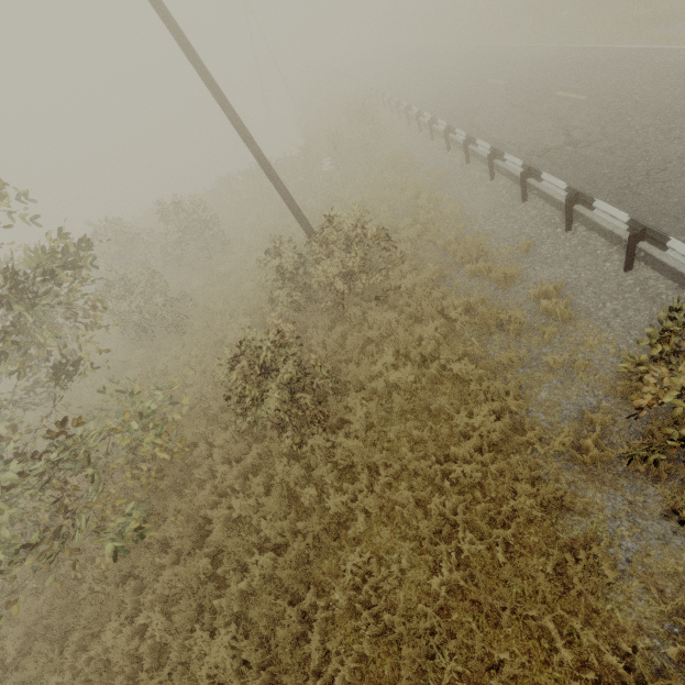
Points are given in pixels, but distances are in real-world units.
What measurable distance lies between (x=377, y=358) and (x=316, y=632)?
493 centimetres

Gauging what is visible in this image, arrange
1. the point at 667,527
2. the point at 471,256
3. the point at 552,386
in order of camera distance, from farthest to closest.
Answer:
the point at 471,256
the point at 552,386
the point at 667,527

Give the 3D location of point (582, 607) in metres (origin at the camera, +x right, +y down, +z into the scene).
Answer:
(2.80, 3.10, 4.11)

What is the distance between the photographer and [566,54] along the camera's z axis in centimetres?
1609

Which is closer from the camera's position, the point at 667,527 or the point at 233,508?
the point at 667,527

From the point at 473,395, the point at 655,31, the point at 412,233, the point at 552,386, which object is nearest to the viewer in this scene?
the point at 552,386

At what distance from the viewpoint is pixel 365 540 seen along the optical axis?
572 centimetres

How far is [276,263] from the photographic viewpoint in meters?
9.58

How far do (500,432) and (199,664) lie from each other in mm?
5971

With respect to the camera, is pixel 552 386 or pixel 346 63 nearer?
pixel 552 386

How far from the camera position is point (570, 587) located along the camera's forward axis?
14.3 feet

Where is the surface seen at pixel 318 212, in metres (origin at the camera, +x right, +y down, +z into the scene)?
(-1.05, -5.57, 15.17)

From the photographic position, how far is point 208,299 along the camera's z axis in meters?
13.7

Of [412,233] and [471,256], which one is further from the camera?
[412,233]

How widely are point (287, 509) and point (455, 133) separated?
47.5ft

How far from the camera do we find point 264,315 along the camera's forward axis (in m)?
11.9

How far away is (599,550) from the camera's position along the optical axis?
431 centimetres

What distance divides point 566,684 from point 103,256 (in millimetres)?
19913

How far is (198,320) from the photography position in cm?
1275

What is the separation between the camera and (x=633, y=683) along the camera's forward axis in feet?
11.4

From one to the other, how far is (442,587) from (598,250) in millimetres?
7357
